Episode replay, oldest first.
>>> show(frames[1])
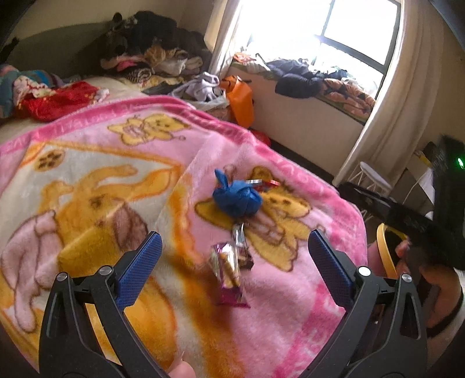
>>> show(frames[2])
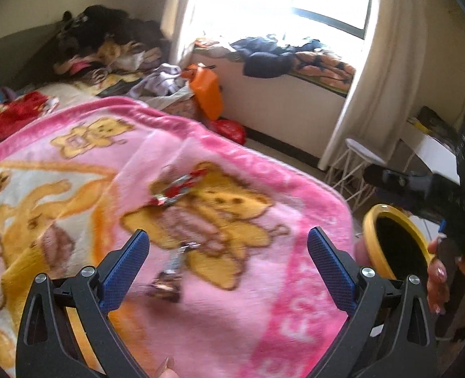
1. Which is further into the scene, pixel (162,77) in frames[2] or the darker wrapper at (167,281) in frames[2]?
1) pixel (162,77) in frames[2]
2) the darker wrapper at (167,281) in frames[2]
1
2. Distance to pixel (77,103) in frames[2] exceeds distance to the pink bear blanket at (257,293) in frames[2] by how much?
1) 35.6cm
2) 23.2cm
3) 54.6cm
1
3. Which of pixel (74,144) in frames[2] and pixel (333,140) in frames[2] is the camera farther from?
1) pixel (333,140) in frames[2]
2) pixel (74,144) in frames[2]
1
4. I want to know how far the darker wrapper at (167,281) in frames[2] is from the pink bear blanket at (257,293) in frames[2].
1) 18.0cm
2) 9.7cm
2
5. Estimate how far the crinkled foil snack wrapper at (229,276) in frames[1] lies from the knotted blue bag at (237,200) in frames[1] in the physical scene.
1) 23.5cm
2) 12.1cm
2
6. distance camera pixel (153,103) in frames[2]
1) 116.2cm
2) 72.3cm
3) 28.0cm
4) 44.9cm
1
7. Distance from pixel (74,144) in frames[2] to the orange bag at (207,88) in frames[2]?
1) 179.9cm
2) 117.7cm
2
